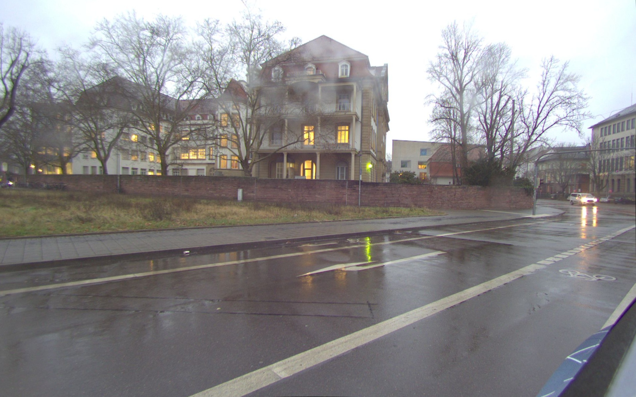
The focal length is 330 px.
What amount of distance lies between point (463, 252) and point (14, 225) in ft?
41.4

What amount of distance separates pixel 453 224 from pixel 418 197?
13.9m

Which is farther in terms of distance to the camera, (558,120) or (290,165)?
(290,165)

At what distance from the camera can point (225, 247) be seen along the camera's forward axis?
8962mm

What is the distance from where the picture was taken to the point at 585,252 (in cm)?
920

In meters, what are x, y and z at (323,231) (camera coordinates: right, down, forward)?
(0.35, 1.27, 11.93)

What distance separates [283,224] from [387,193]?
18.9m

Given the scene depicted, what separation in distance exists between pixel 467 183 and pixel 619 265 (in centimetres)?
3414

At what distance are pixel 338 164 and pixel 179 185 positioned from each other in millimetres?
19918

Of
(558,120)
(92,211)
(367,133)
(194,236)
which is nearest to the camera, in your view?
(194,236)

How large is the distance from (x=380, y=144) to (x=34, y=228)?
48.8 m

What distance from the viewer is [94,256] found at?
23.1 ft

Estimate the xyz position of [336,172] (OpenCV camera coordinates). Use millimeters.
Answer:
(3022, -2915, 44006)

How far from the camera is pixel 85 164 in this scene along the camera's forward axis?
64.1 metres

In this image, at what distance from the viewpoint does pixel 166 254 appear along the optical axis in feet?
25.9

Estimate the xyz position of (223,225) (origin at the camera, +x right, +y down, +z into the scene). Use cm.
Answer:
(-328, 106, 1196)

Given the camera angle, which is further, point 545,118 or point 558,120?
point 545,118

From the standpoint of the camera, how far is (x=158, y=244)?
8373 mm

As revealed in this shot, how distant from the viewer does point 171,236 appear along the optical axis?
958cm

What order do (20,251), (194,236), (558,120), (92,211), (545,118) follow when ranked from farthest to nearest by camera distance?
(545,118), (558,120), (92,211), (194,236), (20,251)

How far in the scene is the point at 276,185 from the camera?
32.2m

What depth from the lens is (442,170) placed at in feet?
221
